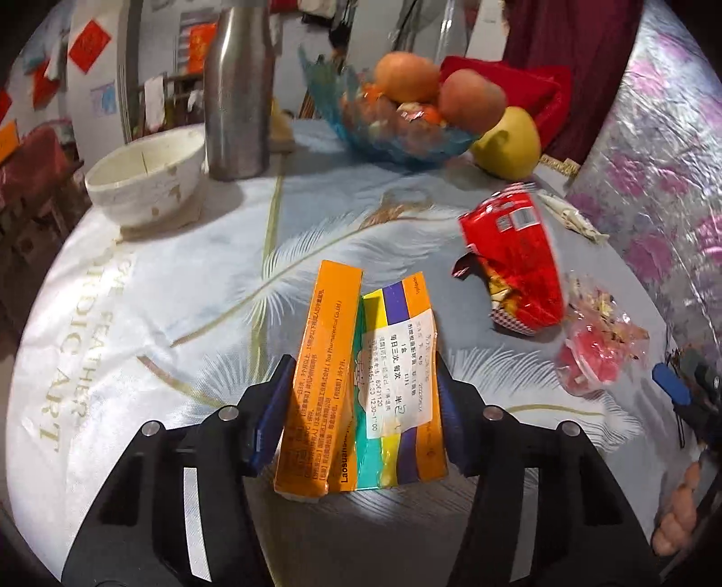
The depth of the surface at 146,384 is 10.7 cm.
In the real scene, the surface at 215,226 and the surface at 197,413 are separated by 14.6 cm, point to point.
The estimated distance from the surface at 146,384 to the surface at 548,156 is 96.0 cm.
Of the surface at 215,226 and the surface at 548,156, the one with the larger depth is the surface at 548,156.
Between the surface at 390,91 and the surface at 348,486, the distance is 37.1 cm.
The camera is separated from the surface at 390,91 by 27.6 cm.
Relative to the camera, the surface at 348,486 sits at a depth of 9.3 cm.
